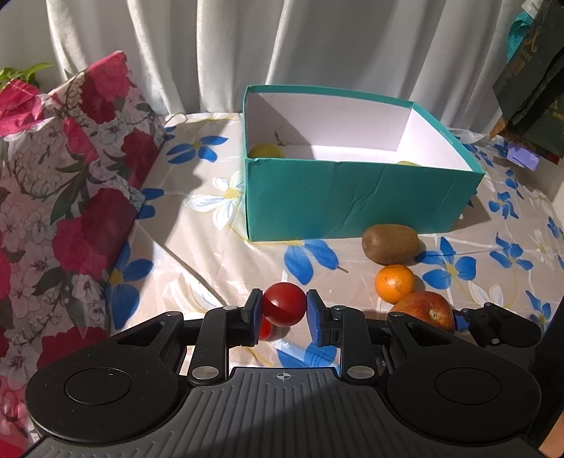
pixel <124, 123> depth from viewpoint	30.9 cm
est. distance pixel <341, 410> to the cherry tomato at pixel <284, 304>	8.8 cm
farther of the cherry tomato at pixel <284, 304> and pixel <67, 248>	pixel <67, 248>
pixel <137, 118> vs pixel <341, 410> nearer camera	pixel <341, 410>
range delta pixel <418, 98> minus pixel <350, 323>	42.1 cm
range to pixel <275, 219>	26.9 cm
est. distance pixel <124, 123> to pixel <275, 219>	26.8 cm
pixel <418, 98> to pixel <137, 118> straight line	59.3 cm
